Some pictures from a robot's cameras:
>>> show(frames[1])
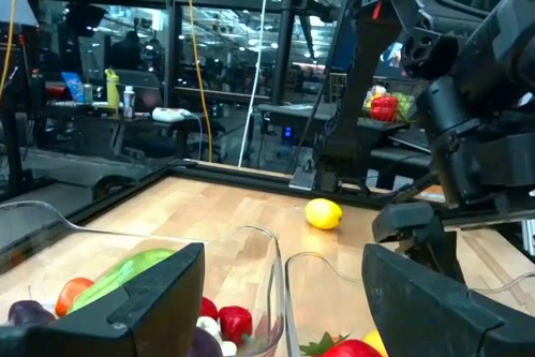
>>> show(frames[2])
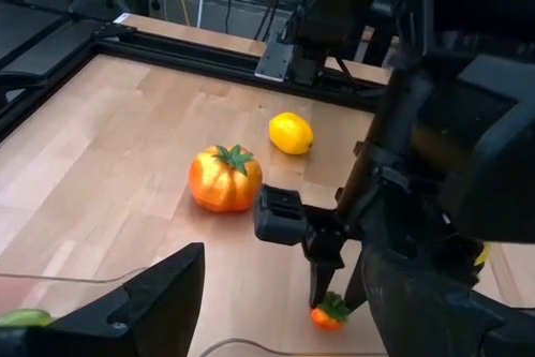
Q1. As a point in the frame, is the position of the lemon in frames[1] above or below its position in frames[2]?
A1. below

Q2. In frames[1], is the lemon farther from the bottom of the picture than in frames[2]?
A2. no

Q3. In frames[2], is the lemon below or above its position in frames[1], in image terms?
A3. above

